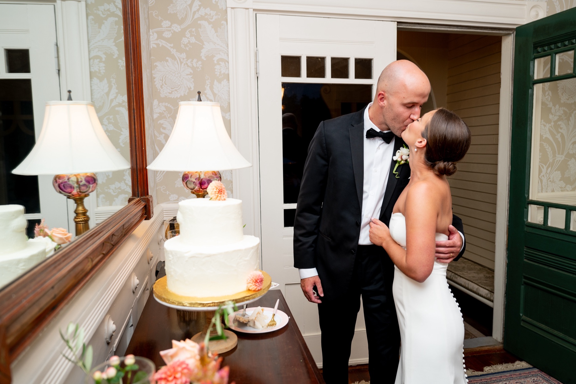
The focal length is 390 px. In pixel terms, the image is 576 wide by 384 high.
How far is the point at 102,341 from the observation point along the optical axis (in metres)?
1.04

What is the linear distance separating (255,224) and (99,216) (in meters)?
1.58

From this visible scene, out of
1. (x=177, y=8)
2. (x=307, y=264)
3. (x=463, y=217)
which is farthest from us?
(x=463, y=217)

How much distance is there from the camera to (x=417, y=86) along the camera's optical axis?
1.69 m

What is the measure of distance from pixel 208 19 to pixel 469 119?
3.56 m

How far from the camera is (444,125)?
1.50 m

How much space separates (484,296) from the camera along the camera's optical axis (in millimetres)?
3700

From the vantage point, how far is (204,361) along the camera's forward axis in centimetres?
56

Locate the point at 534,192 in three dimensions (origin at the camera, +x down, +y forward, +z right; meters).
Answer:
(0.01, 2.82, 1.79)

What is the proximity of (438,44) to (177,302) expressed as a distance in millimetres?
5295

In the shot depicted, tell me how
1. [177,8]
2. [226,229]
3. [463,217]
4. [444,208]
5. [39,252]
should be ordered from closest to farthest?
1. [39,252]
2. [226,229]
3. [444,208]
4. [177,8]
5. [463,217]

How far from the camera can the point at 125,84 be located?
163 cm

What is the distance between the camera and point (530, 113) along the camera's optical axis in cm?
278

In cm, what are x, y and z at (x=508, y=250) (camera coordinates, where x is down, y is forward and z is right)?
(45, 299, 170)

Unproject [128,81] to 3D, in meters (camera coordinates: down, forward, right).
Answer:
(-0.47, 1.67, -0.68)

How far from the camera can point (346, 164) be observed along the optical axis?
1.87m

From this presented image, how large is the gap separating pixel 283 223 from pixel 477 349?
72.1 inches

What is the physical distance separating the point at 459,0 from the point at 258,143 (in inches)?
69.5

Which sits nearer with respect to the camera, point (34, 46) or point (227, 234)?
point (34, 46)

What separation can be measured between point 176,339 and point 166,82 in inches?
71.0

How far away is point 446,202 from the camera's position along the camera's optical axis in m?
1.59

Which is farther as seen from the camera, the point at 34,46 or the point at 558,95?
the point at 558,95

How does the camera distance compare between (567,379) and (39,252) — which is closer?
(39,252)
